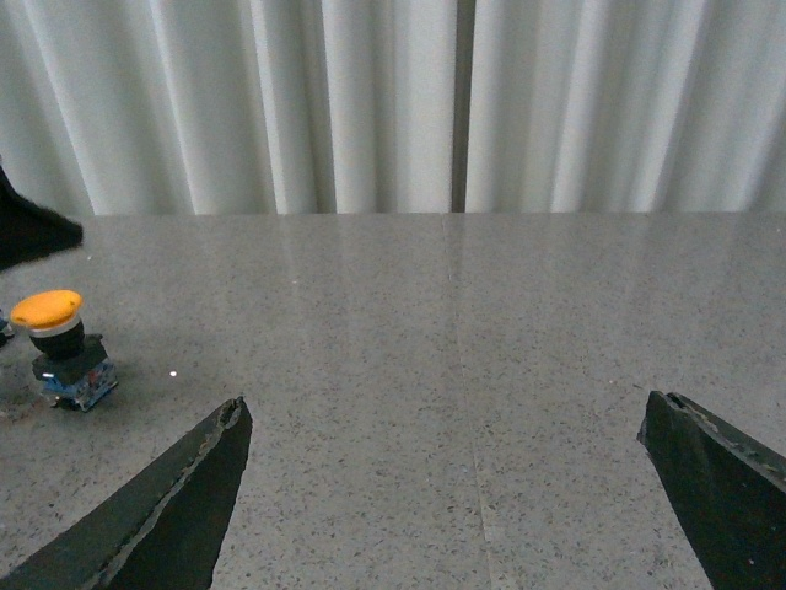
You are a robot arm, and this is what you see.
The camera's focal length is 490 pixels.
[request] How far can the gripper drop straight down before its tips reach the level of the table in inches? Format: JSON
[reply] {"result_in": 6.4}
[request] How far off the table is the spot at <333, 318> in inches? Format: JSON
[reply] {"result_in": 0.0}
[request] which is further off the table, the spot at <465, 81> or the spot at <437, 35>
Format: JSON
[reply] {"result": "spot at <437, 35>"}
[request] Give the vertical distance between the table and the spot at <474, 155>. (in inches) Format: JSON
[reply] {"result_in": 2.9}
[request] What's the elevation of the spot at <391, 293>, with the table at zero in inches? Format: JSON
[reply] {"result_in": 0.0}
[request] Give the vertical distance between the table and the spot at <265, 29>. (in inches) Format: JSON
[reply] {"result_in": 8.8}
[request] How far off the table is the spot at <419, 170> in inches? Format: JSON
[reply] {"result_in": 2.0}
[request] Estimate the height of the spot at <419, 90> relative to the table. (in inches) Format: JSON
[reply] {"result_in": 6.0}
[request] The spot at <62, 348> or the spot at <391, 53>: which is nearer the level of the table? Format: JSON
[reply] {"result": "spot at <62, 348>"}
